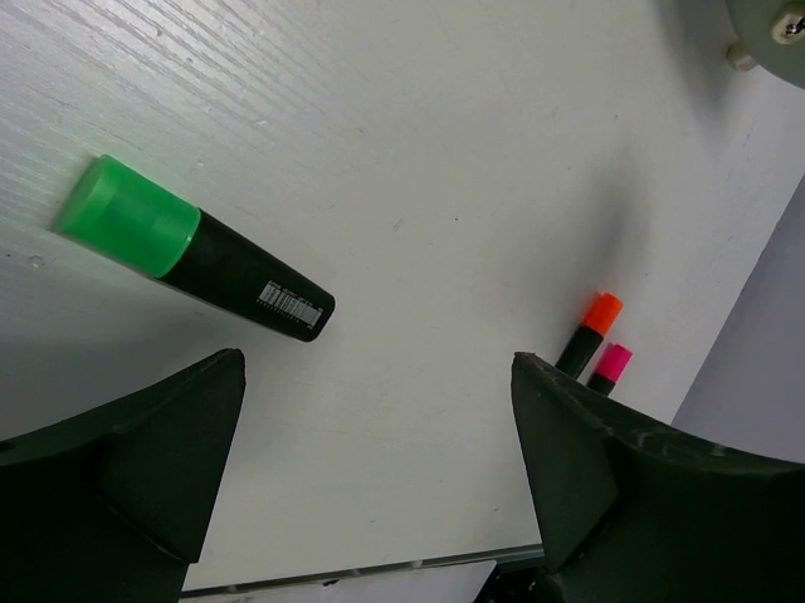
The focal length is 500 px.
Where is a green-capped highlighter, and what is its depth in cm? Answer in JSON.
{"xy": [190, 246], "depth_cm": 16.1}
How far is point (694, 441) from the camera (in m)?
0.08
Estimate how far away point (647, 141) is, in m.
0.36
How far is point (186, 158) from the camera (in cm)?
16.5
